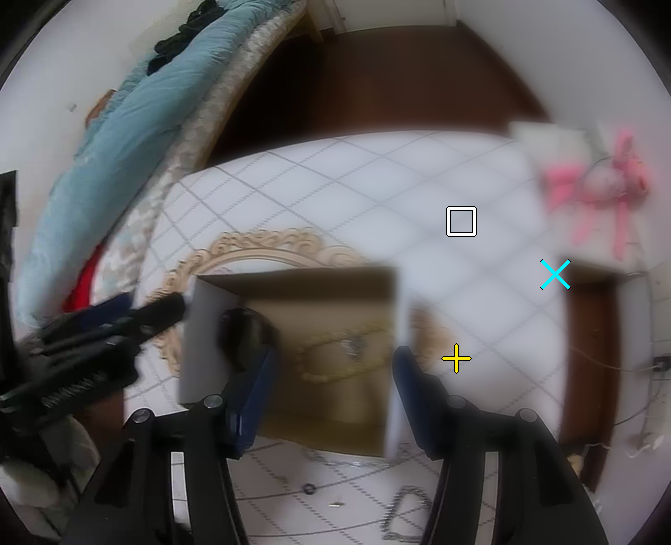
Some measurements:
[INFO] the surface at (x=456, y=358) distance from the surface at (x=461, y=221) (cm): 12.8
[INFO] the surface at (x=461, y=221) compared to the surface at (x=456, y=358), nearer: surface at (x=456, y=358)
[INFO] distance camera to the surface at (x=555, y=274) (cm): 17.9
